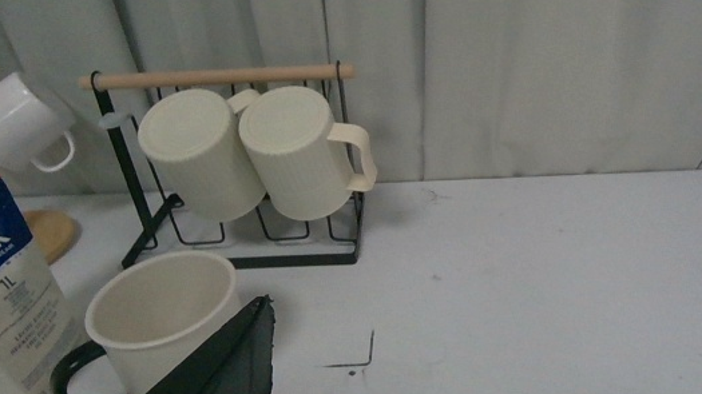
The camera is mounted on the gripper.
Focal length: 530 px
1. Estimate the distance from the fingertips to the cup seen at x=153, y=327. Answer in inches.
14.8 inches.
